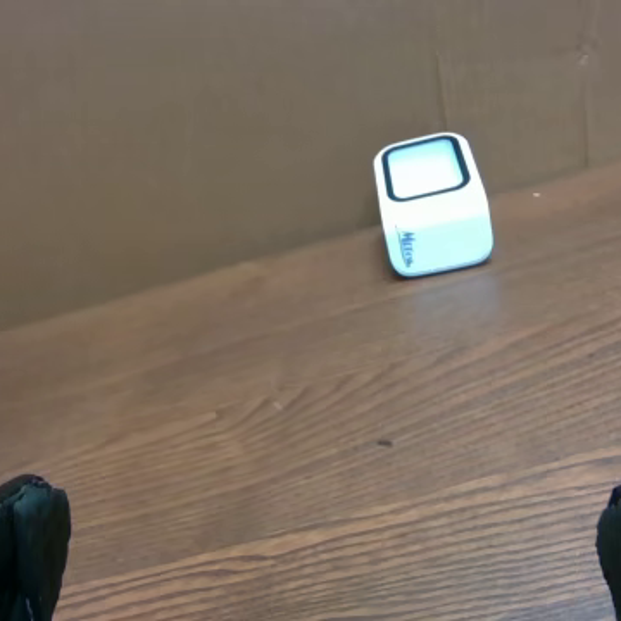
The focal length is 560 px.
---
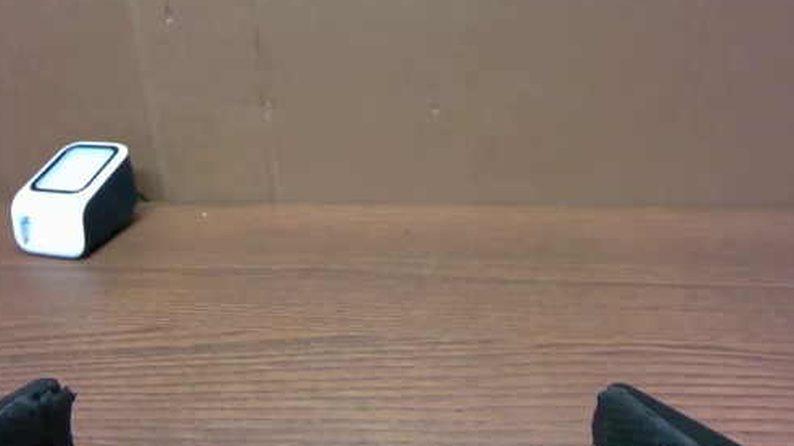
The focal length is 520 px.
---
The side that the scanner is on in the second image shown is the left.
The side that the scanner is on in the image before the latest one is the right.
